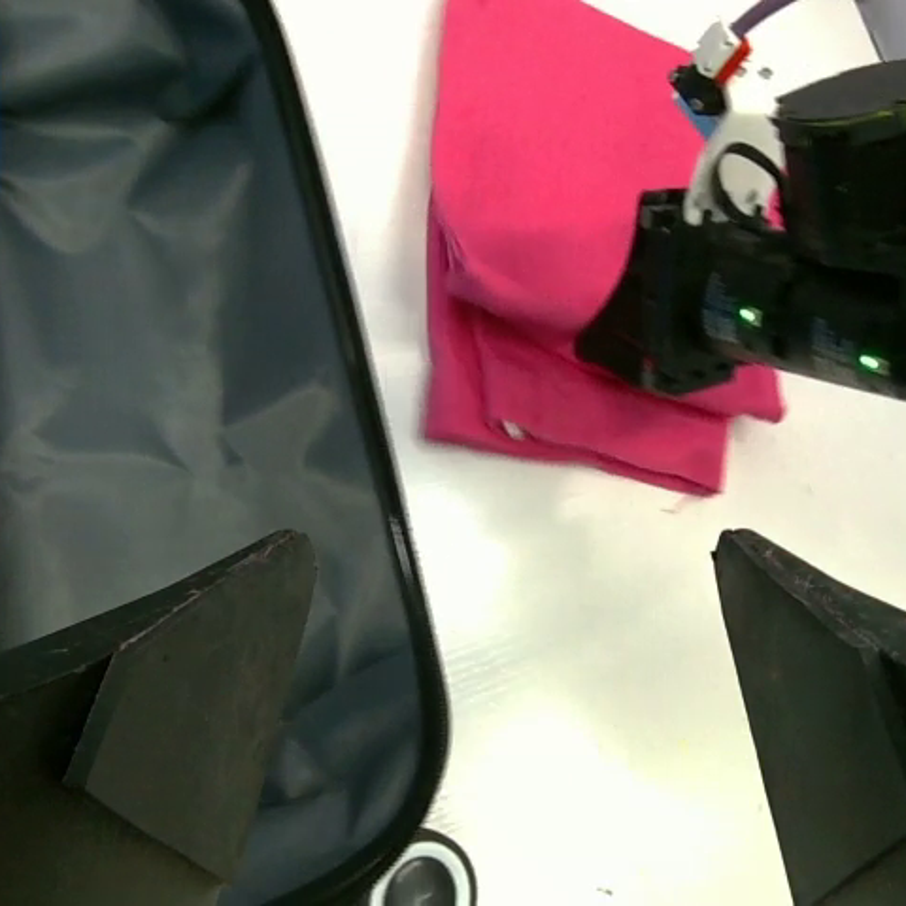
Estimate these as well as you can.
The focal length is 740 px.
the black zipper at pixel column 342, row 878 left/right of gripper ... left
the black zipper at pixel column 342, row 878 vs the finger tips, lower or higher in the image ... lower
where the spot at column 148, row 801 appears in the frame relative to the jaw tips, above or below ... below
